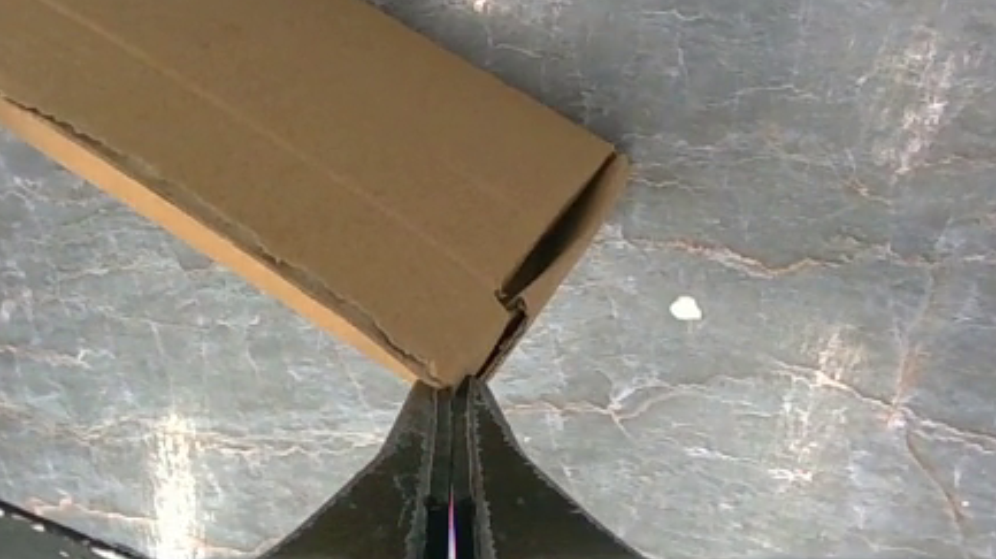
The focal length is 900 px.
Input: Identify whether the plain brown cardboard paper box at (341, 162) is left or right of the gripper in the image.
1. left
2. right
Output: 1
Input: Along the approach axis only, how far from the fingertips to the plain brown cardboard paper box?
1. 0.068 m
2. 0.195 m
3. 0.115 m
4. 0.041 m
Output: 4
